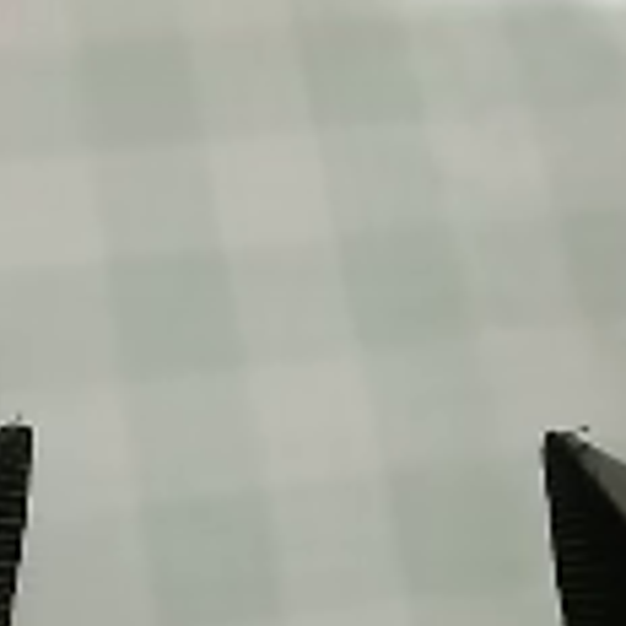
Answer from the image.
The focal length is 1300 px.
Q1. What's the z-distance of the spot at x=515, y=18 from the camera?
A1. Around 463 millimetres

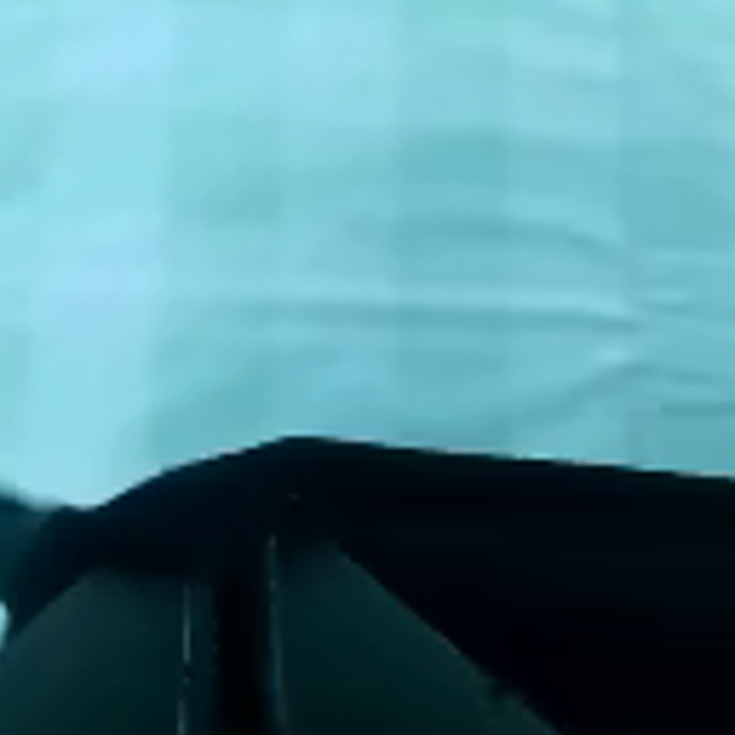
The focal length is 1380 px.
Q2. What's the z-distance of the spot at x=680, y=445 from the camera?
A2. Around 462 millimetres

